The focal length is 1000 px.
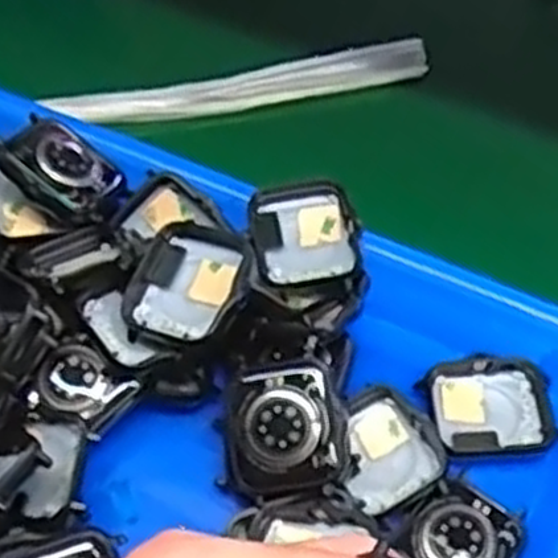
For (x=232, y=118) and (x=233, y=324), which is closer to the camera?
(x=233, y=324)

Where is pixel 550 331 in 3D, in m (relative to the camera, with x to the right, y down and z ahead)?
(0.098, 0.019, 0.357)

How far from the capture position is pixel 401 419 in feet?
1.13

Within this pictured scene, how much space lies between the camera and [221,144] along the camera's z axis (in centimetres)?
47.5

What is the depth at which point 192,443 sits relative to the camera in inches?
14.34

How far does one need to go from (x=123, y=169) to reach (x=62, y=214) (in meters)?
0.04

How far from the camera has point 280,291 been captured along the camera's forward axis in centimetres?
35.0

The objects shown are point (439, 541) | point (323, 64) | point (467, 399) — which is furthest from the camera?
point (323, 64)

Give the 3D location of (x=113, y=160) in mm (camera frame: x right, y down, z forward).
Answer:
(-65, -46, 393)

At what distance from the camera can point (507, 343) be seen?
0.36m

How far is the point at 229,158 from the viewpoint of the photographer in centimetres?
48.5

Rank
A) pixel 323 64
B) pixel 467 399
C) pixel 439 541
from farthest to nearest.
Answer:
pixel 323 64
pixel 467 399
pixel 439 541

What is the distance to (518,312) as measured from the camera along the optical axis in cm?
35.7

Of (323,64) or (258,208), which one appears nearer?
(258,208)

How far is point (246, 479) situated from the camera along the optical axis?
32.3cm

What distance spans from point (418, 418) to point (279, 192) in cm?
9.8

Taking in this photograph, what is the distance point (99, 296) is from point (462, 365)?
0.430 ft

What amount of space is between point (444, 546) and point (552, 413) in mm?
66

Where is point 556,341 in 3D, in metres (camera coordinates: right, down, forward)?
(0.100, 0.023, 0.356)

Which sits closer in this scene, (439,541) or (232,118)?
(439,541)

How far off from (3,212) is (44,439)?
9.9 centimetres

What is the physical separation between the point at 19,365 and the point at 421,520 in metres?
0.14

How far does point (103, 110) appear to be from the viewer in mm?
441
